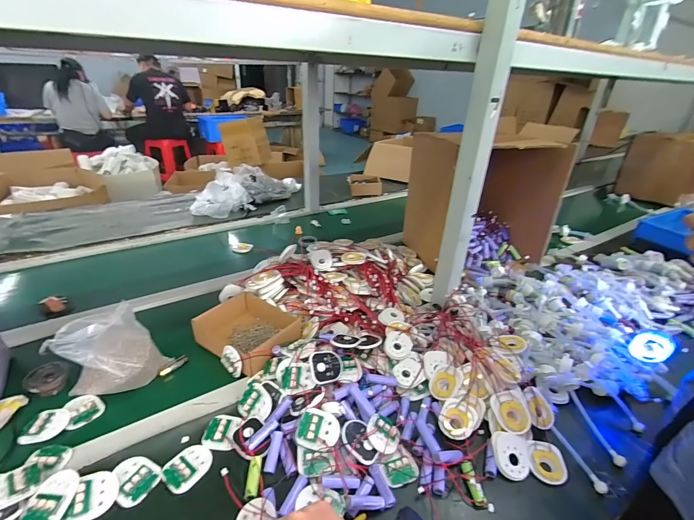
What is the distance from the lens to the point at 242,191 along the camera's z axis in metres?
1.232

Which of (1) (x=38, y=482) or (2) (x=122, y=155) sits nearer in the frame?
(1) (x=38, y=482)

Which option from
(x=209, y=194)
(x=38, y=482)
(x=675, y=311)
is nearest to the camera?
(x=38, y=482)

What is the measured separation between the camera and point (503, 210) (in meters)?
1.001

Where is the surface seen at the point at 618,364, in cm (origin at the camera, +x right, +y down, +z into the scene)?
(41.8, 16.2, 52.3)

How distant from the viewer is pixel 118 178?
2058 millimetres

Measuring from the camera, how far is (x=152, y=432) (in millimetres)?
490

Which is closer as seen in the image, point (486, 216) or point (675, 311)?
point (675, 311)

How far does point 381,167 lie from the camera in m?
1.523

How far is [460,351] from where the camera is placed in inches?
23.38

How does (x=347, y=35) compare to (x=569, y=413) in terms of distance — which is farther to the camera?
(x=569, y=413)

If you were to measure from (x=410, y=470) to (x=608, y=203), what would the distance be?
1409mm

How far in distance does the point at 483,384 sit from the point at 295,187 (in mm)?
1079

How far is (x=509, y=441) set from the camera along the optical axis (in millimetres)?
468

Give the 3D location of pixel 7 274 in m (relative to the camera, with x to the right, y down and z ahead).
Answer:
(-0.827, 0.036, 0.825)

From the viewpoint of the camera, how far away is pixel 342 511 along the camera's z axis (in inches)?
16.06

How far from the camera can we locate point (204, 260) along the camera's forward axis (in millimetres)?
1082

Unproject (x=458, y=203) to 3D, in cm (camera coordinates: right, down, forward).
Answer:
(21.7, -11.0, 65.8)

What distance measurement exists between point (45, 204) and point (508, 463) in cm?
200.5

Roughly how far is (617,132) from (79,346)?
2801 mm

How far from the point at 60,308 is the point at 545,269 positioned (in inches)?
44.38

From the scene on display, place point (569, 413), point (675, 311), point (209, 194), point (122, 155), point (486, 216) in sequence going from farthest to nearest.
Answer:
point (122, 155) > point (209, 194) > point (486, 216) > point (675, 311) > point (569, 413)

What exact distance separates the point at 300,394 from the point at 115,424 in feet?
0.935
